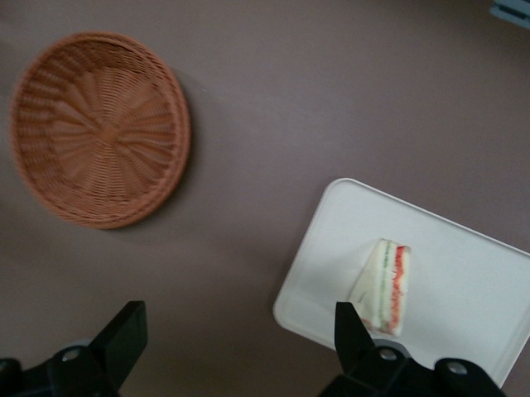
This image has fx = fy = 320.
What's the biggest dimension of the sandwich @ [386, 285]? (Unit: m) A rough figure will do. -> 0.14 m
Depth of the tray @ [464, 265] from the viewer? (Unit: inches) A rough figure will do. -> 19 in
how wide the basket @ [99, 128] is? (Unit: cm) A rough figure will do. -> 29 cm
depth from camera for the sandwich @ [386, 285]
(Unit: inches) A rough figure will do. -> 20 in
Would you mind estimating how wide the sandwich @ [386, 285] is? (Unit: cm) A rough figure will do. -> 8 cm
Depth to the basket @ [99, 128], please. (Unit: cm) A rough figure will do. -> 52 cm
